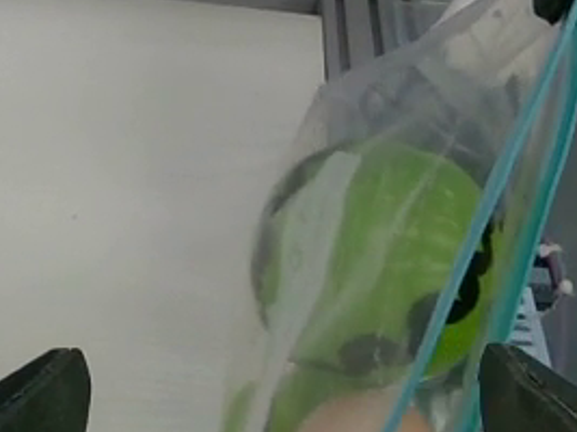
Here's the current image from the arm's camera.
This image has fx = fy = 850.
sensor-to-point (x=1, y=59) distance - 63 centimeters.
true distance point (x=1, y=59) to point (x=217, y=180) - 19 centimeters.
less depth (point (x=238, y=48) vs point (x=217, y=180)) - Point (x=217, y=180).
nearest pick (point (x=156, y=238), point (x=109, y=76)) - Point (x=156, y=238).
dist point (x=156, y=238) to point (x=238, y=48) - 21 centimeters.
